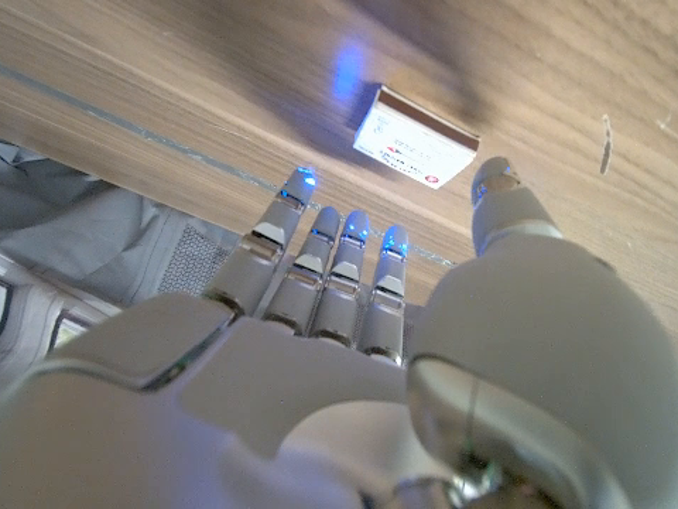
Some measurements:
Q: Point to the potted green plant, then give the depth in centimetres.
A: not visible
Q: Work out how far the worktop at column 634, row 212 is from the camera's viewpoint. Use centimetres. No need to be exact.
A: about 16 centimeters
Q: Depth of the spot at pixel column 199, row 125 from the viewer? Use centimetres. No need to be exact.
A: about 24 centimeters
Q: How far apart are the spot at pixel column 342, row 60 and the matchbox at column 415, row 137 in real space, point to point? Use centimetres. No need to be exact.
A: about 5 centimeters
